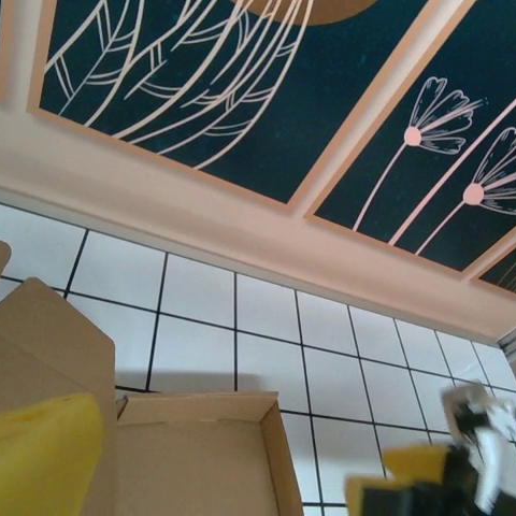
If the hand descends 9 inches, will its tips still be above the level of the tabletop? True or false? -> True.
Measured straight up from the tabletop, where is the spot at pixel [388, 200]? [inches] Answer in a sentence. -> It's 7.1 inches up.
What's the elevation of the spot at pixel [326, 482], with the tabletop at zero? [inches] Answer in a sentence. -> It's 0.0 inches up.
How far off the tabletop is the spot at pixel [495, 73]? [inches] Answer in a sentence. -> Its height is 15.0 inches.
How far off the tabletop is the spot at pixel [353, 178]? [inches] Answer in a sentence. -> Its height is 7.4 inches.
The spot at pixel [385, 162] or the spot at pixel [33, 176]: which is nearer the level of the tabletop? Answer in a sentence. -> The spot at pixel [33, 176] is lower.
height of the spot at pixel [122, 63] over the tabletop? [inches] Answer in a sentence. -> It's 7.8 inches up.
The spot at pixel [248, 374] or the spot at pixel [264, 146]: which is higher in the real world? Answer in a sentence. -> It's the spot at pixel [264, 146].
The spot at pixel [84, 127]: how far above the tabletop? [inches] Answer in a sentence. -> Its height is 4.3 inches.
